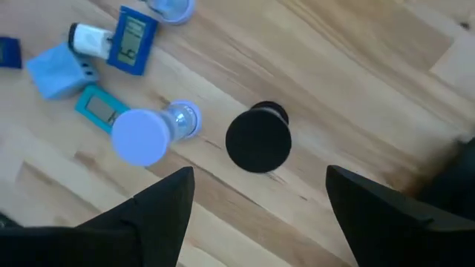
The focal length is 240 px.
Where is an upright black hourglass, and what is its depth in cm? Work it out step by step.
Pixel: (258, 139)
Endpoints: (232, 159), (288, 121)
Apparent size = sqrt((288 - 232)^2 + (159 - 121)^2) = 68 px
Actual size: about 4.8 cm
Depth = focal length * actual size / apparent size = 240 * 4.8 / 68 = 16.9 cm
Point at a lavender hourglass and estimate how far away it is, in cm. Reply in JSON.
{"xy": [145, 133], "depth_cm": 17.6}
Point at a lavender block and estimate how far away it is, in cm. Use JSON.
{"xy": [56, 70], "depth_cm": 25.2}
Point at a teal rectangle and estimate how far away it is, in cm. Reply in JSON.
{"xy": [100, 107], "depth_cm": 27.1}
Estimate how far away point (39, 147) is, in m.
0.305
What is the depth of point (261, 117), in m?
0.164
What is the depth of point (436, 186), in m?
0.243
